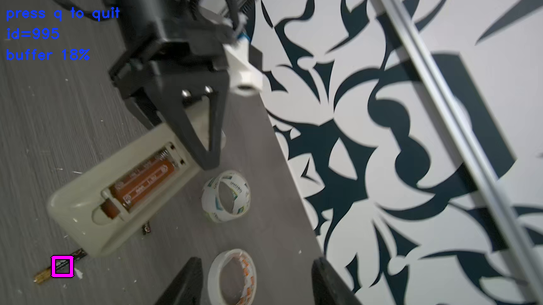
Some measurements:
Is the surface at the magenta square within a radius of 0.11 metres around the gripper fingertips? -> No.
